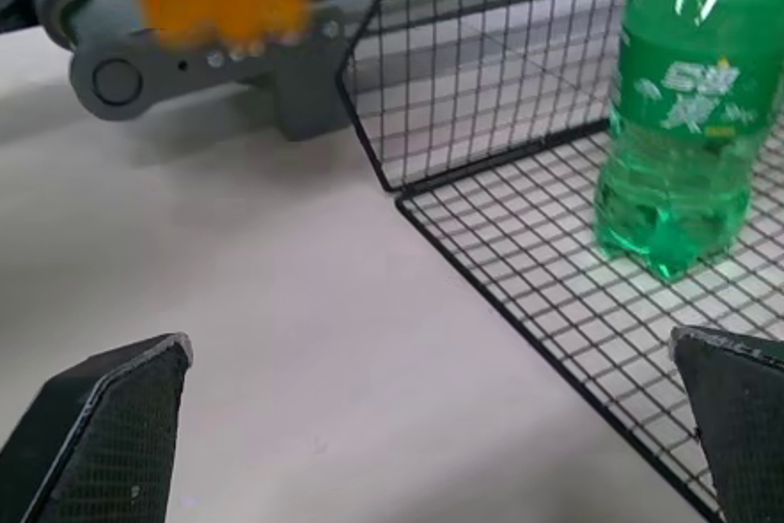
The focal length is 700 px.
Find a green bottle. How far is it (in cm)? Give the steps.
Pixel: (715, 18)
Opposite edges: (619, 49), (781, 102)
Apparent size = √((781 - 619)² + (102 - 49)²) = 170 px
Actual size ≈ 5.9 cm
Distance from the camera = focal length × actual size / apparent size = 700 × 5.9 / 170 = 24.3 cm
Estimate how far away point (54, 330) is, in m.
0.28
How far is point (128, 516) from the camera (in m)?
0.08
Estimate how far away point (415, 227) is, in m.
0.33
